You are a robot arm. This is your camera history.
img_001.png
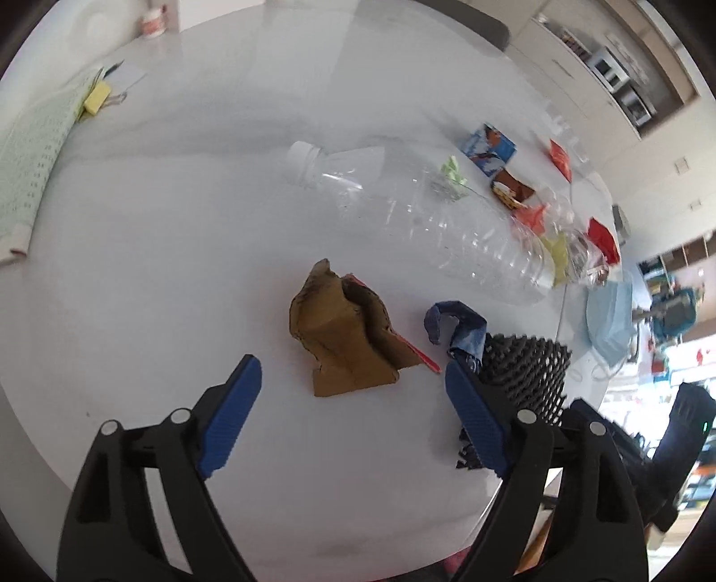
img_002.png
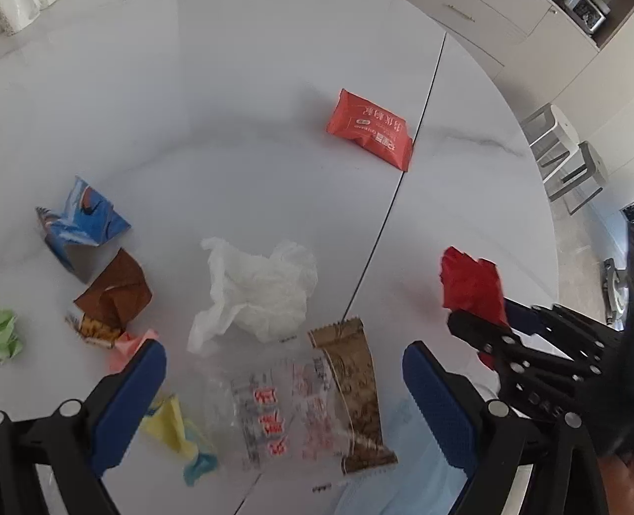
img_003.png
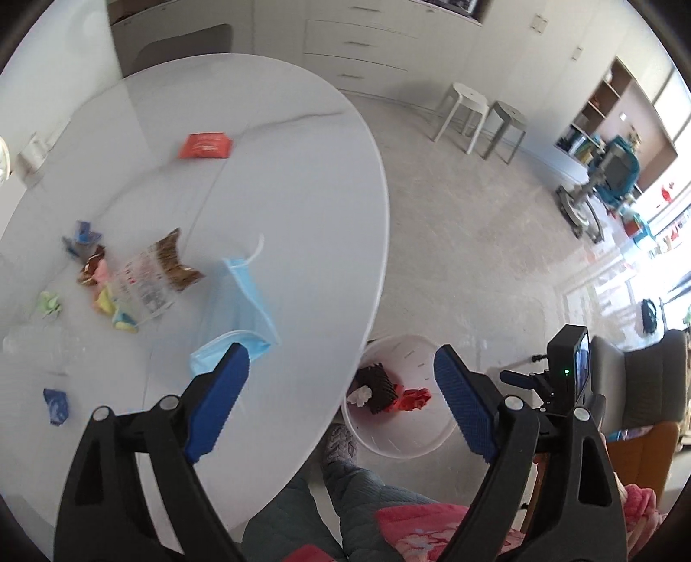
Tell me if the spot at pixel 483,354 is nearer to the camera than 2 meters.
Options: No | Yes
Yes
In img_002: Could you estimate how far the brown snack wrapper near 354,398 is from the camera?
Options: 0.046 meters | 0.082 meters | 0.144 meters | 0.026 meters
0.144 meters
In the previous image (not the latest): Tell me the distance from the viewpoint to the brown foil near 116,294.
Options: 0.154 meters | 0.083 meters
0.154 meters
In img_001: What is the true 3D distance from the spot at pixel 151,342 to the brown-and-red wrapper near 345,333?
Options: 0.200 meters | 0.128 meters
0.128 meters
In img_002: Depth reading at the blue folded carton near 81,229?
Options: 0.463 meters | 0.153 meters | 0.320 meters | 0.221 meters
0.153 meters
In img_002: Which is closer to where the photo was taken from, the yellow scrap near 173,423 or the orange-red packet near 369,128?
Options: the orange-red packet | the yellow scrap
the yellow scrap
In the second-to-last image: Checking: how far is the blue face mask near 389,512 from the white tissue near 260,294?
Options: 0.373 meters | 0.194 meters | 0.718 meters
0.194 meters
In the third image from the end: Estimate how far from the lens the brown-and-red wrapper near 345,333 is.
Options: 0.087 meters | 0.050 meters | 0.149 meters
0.149 meters
